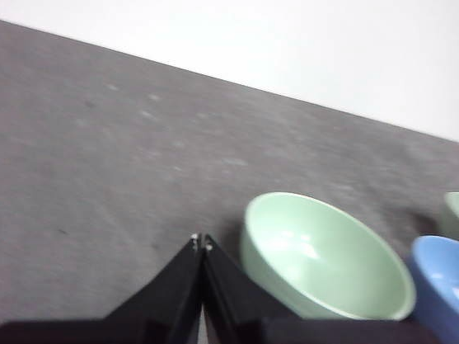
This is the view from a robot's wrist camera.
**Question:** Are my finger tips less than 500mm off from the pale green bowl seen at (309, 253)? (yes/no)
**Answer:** Yes.

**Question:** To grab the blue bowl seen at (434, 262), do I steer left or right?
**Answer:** Right.

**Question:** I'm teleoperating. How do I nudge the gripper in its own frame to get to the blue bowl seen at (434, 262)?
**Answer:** 235mm right, 147mm down and 209mm forward.

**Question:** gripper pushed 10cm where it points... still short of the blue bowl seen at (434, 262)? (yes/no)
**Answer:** Yes.

